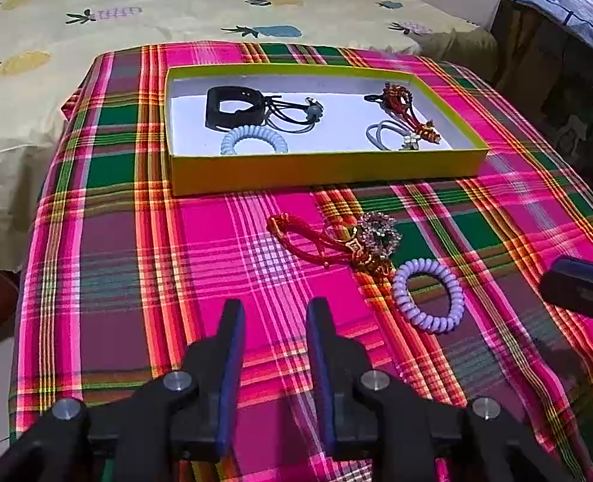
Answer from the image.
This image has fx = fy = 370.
Prompt: What depth would a depth sensor at the camera report for point x=388, y=411 in cm? Reply in plain English.
Response: Looks like 7.1 cm.

Prompt: depth check: point x=238, y=170 beyond point x=21, y=47? (Y/N)
Response: N.

Prompt: How far away from the viewer does point x=482, y=394 sit in cm? Reply in plain English.
Response: Approximately 18.7 cm.

Prompt: For this image, determine the depth of point x=120, y=338. Use cm. Reply in plain English.
Response: 17.2 cm, roughly.

Prompt: Are the camera and point x=227, y=376 separated by more than 5 cm? (Y/N)
Response: Y.

Prompt: Please verify whether the lens is less than 60 cm from point x=541, y=131. (Y/N)
Response: N.

